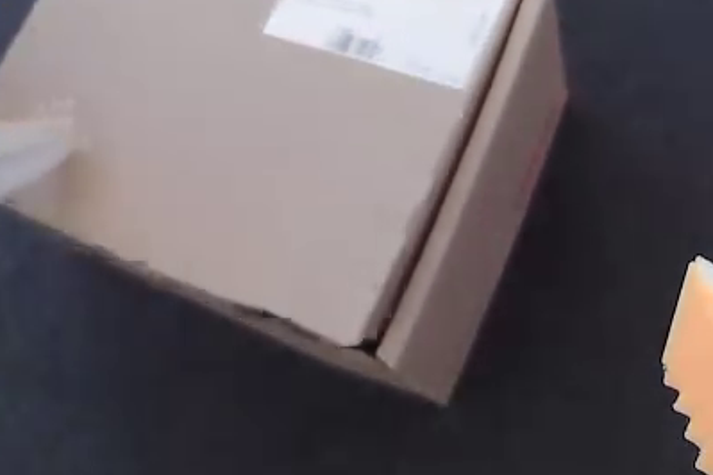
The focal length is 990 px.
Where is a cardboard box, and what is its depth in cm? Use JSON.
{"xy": [317, 109], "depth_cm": 29.0}
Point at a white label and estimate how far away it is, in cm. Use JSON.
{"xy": [408, 9], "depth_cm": 29.4}
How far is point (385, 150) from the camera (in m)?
0.278
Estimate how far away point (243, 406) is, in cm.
35.8
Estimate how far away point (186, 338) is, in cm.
37.6
